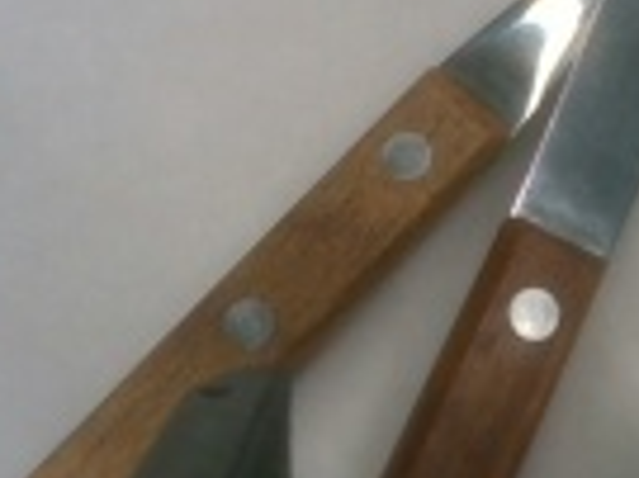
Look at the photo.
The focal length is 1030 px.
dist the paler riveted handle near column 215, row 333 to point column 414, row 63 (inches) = 1.8
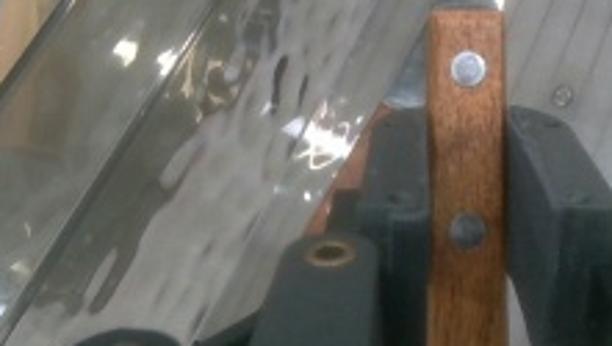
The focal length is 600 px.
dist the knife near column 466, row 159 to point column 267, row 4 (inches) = 3.5
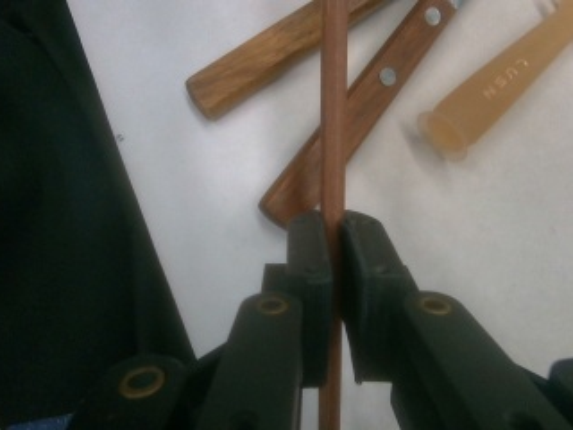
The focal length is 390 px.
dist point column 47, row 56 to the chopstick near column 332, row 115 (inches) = 7.6
